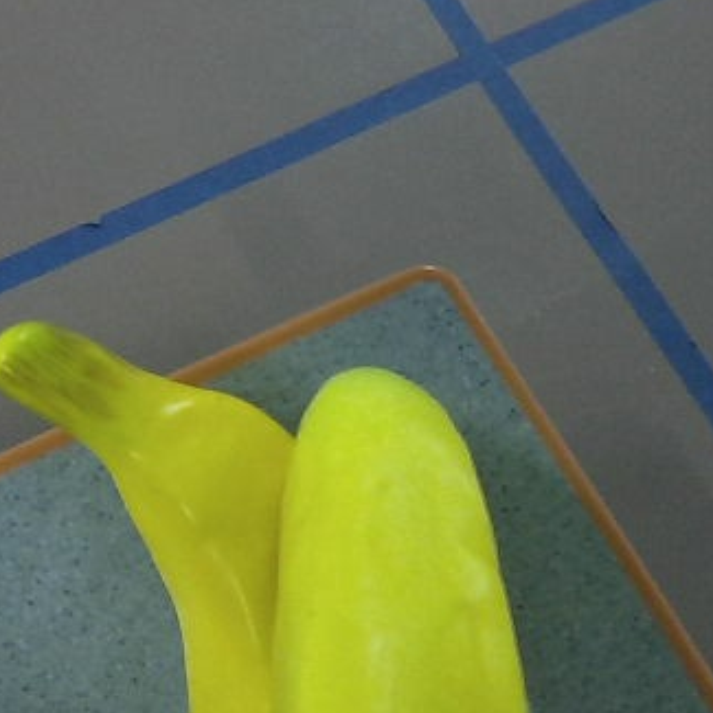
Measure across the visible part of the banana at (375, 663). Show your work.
Physical size ≈ 3.8 cm
Opposite edges: (273, 663), (518, 663)
Size in the image = 518 - 273 = 245 px
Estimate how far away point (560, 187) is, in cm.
31.7
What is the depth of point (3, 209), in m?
0.31
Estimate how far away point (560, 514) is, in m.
0.23
